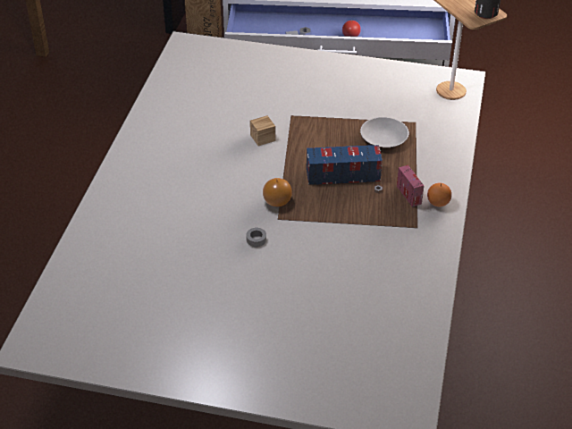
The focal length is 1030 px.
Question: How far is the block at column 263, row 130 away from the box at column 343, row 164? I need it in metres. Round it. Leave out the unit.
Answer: 0.3

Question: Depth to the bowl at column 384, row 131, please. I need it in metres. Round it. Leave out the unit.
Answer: 3.0

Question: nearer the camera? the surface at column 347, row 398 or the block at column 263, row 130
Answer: surface at column 347, row 398

